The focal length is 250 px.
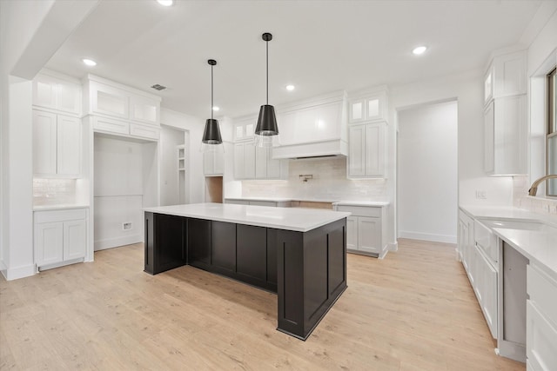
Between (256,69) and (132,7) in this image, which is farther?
(256,69)

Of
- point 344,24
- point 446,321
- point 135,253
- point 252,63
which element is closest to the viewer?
point 446,321

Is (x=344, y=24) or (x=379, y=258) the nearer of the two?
(x=344, y=24)

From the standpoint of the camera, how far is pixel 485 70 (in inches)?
136

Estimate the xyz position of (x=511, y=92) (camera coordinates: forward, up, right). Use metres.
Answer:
(2.92, 1.11, 2.76)

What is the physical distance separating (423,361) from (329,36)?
3.11 m

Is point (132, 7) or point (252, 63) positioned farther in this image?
point (252, 63)

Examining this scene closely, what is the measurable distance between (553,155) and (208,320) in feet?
12.6

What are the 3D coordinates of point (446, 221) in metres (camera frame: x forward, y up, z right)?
(5.00, -0.72, 3.42)

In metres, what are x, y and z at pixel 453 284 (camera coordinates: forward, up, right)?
(2.93, -1.18, 2.09)

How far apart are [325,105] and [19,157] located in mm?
4581

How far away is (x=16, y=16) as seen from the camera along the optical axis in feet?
8.66

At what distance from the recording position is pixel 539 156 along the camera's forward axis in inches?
107

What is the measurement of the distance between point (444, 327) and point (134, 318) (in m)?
2.66

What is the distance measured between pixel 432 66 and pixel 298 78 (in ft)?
6.30

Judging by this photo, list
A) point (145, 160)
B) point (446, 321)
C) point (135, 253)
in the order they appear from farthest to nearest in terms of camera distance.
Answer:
1. point (145, 160)
2. point (135, 253)
3. point (446, 321)

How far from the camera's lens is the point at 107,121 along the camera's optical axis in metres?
3.98

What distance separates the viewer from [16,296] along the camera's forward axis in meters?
2.63

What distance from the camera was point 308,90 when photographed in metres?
4.42

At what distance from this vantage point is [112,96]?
4098 mm

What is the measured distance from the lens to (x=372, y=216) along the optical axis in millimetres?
4043

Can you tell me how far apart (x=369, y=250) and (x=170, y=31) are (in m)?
4.08

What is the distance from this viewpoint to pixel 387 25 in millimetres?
2592
